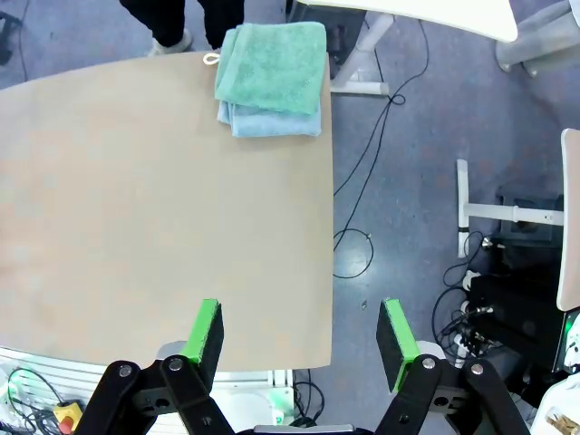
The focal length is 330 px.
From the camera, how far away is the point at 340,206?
58.34 inches

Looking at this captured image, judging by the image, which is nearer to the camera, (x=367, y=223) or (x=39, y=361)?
(x=39, y=361)

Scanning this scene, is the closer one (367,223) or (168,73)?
(168,73)

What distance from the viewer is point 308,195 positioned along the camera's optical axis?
0.570 metres

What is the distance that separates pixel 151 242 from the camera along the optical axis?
54.9 centimetres

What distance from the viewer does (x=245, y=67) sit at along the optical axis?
514mm

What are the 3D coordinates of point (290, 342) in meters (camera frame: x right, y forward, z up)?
(-0.002, 0.587, -0.222)

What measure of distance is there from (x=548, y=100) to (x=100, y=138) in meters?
2.405

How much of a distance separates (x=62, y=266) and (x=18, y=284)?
0.474 feet

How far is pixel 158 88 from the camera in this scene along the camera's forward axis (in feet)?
1.739

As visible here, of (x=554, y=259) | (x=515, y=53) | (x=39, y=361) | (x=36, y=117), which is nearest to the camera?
(x=36, y=117)

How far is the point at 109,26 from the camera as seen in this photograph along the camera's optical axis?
50.88 inches

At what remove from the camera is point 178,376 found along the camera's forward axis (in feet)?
0.293

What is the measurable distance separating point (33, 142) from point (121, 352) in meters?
0.463

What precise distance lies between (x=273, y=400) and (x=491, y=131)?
169.7cm

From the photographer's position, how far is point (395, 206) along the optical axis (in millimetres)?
1508

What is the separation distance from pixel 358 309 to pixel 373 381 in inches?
17.47

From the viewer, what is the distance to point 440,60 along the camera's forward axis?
1.480 metres

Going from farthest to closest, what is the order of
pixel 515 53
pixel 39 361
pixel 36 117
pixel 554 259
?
pixel 515 53, pixel 554 259, pixel 39 361, pixel 36 117

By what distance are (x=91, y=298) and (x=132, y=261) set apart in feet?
0.415

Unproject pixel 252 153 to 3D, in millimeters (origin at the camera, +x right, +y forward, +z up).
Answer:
(-68, 555, 120)

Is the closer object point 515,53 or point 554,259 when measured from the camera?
point 554,259

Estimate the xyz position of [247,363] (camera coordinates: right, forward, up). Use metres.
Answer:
(-0.083, 0.582, -0.268)
